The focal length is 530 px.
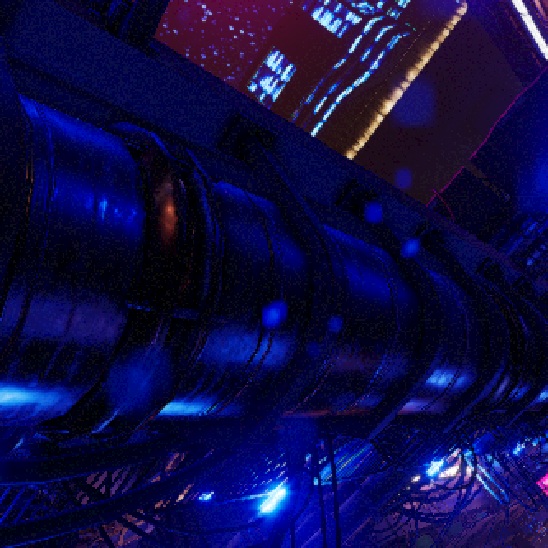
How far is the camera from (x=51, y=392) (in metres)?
2.70

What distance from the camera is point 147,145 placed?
3057 millimetres

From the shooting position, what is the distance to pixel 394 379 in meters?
4.54

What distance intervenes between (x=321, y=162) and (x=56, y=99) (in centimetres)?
221

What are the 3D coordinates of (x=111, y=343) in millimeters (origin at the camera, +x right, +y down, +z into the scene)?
(-761, 335, 2688)

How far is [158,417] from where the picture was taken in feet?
11.2

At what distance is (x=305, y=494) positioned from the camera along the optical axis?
25.3 meters

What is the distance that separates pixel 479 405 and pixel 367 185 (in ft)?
10.4

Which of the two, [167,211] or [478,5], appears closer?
[167,211]

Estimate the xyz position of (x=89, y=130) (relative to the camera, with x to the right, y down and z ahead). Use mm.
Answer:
(-924, -739, 2902)

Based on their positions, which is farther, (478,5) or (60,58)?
(478,5)

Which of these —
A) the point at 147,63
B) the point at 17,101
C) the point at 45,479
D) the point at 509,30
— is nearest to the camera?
the point at 17,101

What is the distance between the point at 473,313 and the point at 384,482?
62.2ft

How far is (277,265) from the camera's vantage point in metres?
3.39

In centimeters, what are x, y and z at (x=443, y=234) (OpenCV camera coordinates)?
(224, -52, 664)

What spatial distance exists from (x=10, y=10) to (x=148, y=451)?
2857 millimetres

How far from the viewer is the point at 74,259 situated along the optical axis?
8.12 feet

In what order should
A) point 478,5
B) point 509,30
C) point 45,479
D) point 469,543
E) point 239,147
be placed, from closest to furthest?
point 45,479, point 239,147, point 469,543, point 478,5, point 509,30

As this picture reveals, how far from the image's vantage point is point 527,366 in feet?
21.9

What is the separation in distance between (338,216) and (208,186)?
2738mm

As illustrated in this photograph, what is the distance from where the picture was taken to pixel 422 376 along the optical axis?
4396mm

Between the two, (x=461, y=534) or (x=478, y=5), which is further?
(x=478, y=5)

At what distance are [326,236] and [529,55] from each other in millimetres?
63240
